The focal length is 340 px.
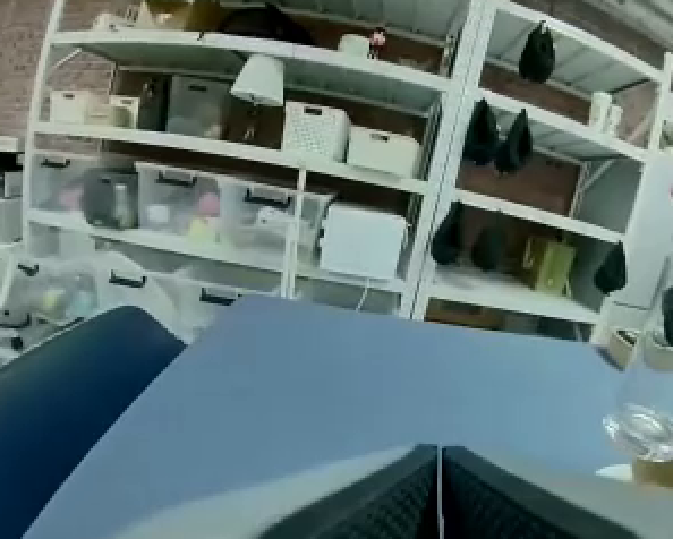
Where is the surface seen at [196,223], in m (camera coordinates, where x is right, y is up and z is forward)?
(-0.601, 0.195, 1.483)

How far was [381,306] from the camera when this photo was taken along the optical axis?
1.50 m

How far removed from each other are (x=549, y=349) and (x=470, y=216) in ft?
5.03

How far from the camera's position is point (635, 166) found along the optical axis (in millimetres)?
1215

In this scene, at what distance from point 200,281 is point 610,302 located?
1.90 metres

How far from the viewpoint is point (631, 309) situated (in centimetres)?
134.7

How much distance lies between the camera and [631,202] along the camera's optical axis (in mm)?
1218

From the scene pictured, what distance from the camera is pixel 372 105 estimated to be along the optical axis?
181.2cm

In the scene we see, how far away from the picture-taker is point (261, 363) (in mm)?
356

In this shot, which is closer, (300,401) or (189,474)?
(189,474)

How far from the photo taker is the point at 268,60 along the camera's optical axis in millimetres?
1277

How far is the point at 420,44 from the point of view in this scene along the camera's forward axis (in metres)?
1.71

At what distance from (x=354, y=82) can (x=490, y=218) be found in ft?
3.50

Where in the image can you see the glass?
(642,401)

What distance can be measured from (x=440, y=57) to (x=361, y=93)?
0.53 metres

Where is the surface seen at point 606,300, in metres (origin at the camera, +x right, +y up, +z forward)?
(1.295, -0.147, 1.316)

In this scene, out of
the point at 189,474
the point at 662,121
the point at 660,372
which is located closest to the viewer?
the point at 660,372

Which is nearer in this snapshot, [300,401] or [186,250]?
[300,401]
